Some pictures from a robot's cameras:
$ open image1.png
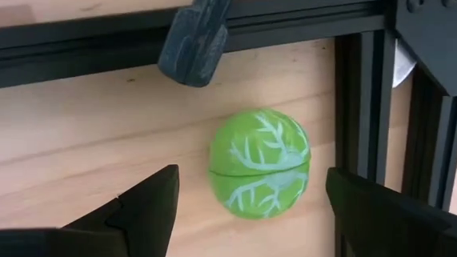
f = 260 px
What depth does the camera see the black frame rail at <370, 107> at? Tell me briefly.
15cm.
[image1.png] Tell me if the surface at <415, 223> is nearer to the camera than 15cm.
Yes.
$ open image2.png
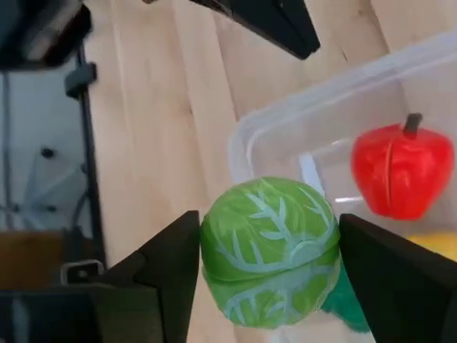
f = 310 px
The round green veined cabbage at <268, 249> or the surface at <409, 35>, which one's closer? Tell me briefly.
The round green veined cabbage at <268, 249> is closer.
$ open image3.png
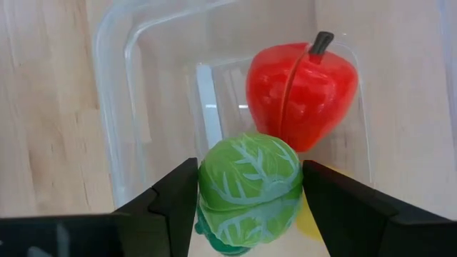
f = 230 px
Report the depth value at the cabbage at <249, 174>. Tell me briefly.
9cm from the camera.
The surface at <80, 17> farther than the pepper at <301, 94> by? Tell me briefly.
9cm behind.
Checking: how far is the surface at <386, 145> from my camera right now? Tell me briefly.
Looks like 15cm.
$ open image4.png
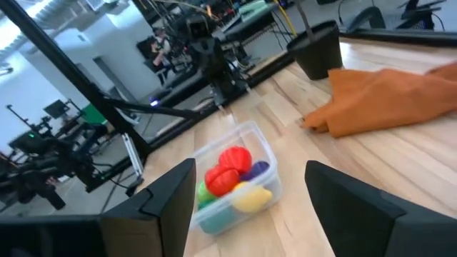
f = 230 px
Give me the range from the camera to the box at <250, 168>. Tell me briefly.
Maybe 40cm.
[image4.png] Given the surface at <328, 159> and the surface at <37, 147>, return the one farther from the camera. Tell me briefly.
The surface at <37, 147>.
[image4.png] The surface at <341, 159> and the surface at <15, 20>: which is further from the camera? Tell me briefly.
It's the surface at <15, 20>.
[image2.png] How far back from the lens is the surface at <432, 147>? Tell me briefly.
The depth is 17cm.
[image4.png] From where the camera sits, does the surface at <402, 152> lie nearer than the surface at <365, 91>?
Yes.
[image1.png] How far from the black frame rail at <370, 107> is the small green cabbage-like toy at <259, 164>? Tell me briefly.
8cm
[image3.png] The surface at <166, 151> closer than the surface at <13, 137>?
Yes.
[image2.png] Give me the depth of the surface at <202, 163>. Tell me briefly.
About 31cm from the camera.
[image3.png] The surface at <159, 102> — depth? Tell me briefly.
Roughly 19cm.
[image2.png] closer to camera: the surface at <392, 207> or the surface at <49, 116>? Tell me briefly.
The surface at <392, 207> is closer to the camera.
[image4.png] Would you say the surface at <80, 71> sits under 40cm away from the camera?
No.
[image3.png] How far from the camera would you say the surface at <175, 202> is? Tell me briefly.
Estimated at 7cm.
